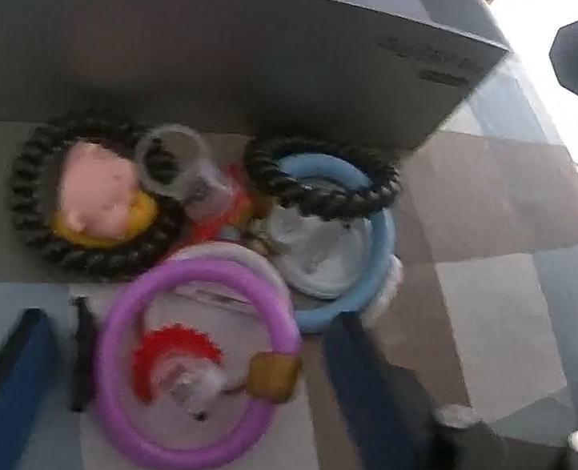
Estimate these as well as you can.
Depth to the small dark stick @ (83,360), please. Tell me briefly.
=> The small dark stick @ (83,360) appears at a camera distance of 108 mm.
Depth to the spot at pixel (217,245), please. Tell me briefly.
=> The spot at pixel (217,245) appears at a camera distance of 134 mm.
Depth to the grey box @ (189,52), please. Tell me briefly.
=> The grey box @ (189,52) appears at a camera distance of 129 mm.
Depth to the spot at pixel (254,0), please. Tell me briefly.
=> The spot at pixel (254,0) appears at a camera distance of 116 mm.
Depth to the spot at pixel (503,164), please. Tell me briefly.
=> The spot at pixel (503,164) appears at a camera distance of 232 mm.
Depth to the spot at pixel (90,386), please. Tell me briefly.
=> The spot at pixel (90,386) appears at a camera distance of 108 mm.
